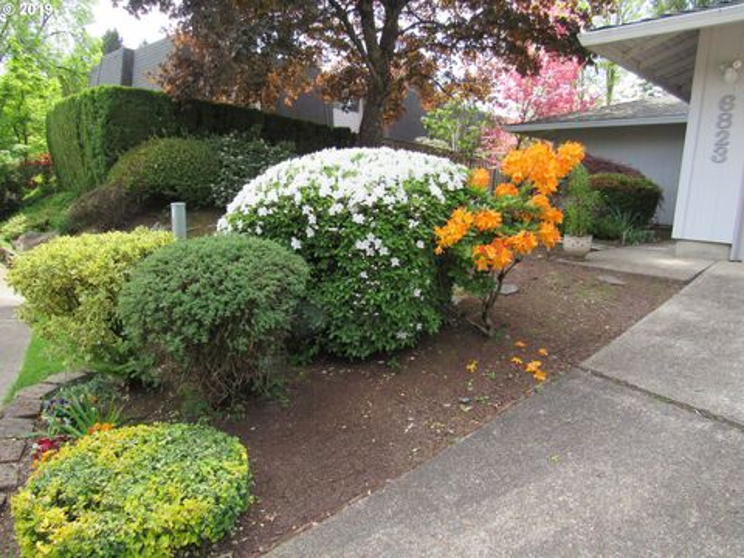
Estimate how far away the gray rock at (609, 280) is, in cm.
503.1
